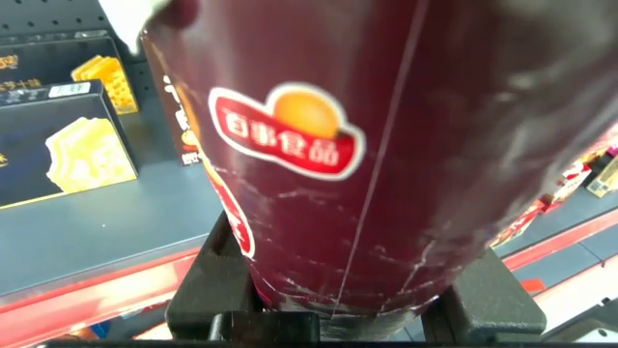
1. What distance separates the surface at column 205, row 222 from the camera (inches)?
12.2 inches or so.
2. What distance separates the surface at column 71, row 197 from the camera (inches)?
12.7 inches or so.
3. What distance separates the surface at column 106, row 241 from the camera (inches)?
11.4 inches or so.
